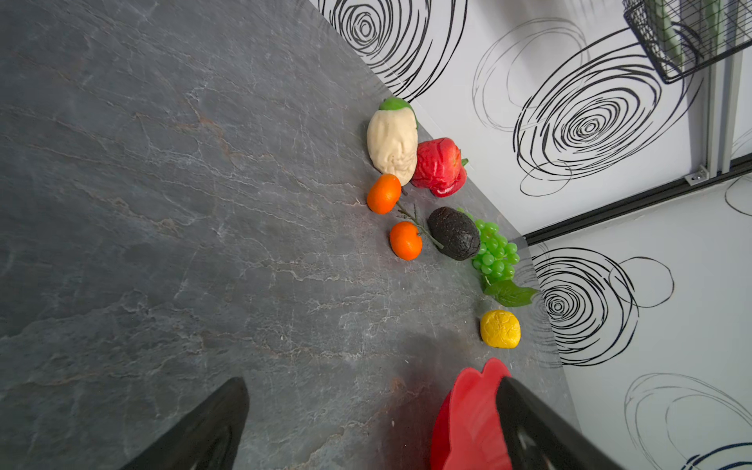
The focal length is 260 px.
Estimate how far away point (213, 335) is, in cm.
15.6
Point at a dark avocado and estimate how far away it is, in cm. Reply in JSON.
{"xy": [452, 229], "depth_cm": 36.3}
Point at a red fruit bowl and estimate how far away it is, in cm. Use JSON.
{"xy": [476, 428], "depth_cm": 28.8}
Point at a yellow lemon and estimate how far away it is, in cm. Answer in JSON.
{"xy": [499, 324], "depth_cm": 37.5}
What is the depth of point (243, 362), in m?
0.162
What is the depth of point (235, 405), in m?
0.086
